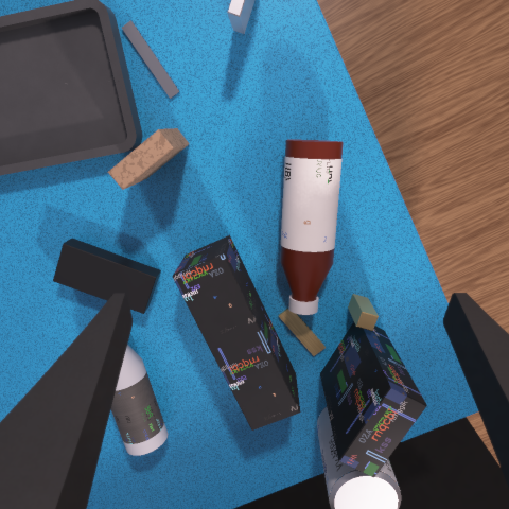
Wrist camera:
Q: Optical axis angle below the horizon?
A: 75 deg
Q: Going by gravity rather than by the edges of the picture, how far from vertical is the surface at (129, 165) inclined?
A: 90 deg
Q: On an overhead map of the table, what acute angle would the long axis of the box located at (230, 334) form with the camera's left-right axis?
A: 66 deg
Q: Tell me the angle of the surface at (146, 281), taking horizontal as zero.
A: 2 deg
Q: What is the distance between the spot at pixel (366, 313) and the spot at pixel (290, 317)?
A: 9.0 centimetres
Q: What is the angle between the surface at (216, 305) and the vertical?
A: 90 deg
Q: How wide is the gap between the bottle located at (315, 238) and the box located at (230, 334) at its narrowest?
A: 2.7 centimetres
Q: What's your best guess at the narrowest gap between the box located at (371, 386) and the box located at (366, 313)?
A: 0.7 centimetres
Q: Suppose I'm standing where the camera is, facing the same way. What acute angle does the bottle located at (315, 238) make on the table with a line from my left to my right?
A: 88 deg
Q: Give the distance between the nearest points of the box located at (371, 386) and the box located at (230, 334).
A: 2.7 centimetres
